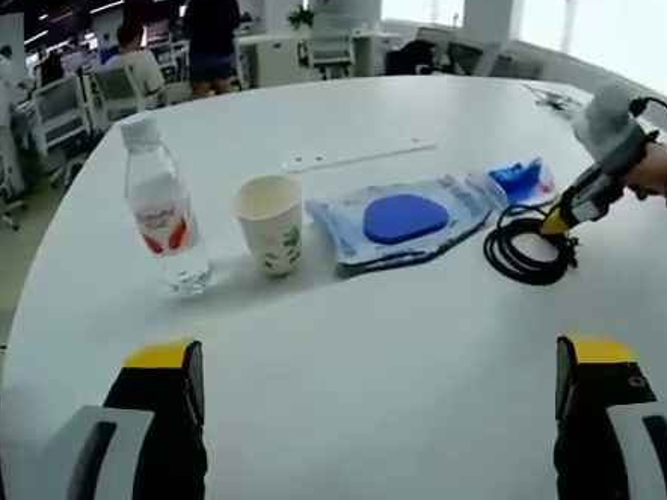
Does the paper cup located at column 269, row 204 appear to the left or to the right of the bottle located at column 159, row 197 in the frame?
right
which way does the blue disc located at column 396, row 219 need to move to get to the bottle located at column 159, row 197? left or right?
left
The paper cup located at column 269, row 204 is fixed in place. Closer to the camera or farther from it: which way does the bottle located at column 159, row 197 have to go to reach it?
farther
